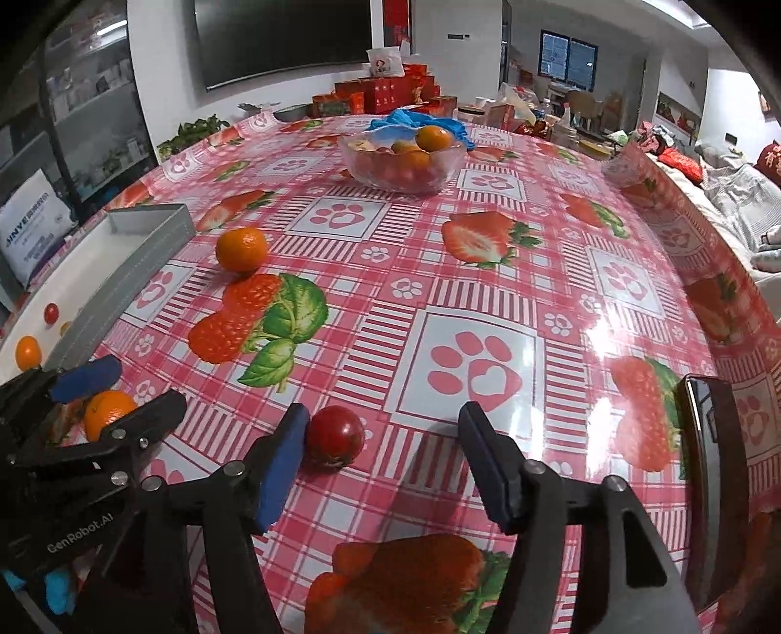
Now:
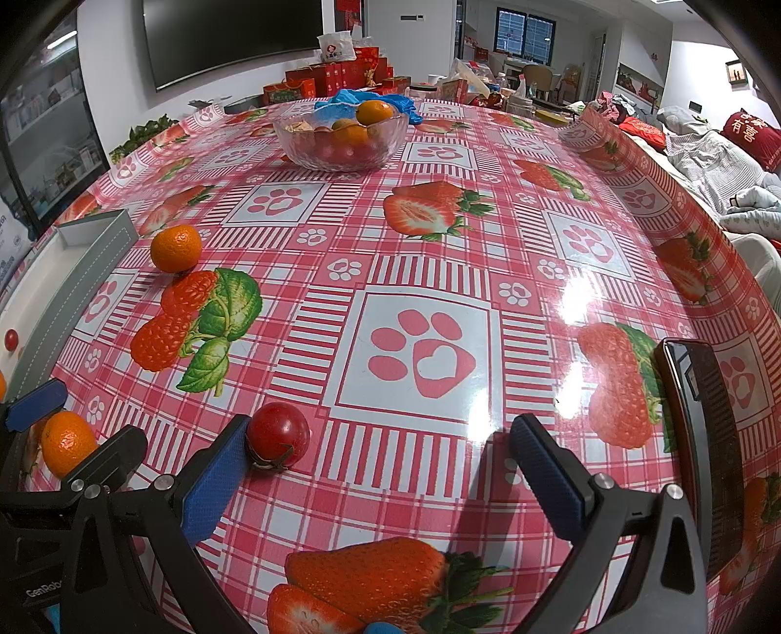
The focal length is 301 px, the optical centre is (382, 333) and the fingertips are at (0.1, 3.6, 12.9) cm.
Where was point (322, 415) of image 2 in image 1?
[383, 419]
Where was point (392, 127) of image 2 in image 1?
[453, 155]
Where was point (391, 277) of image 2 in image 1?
[450, 300]
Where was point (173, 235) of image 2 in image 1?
[241, 237]
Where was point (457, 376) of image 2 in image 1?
[505, 394]
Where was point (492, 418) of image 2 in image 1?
[533, 433]
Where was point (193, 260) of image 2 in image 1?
[258, 263]
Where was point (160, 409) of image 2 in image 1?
[219, 399]
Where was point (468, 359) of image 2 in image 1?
[516, 379]
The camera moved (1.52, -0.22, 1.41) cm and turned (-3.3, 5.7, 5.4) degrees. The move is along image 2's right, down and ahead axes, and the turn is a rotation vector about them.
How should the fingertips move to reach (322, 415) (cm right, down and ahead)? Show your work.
In image 1: (383, 419)
Lens distortion: too large to triangulate
Estimated depth ≈ 11.8 cm
Right of the camera ≈ -2.5 cm
Down from the camera ≈ 3.3 cm
From the fingertips = (right, down, depth) − fingertips = (-2.5, 3.3, 11.8) − (0.1, 3.6, 12.9) = (-2.6, -0.3, -1.1) cm
Between the fingers? maybe
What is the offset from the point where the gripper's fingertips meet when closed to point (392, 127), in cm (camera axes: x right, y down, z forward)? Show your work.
In image 1: (453, 155)
Lens distortion: too large to triangulate
Estimated depth ≈ 20.4 cm
Right of the camera ≈ 0.8 cm
Down from the camera ≈ -16.9 cm
From the fingertips = (right, down, depth) − fingertips = (0.8, -16.9, 20.4) − (0.1, 3.6, 12.9) = (0.7, -20.5, 7.5) cm
Between the fingers? no
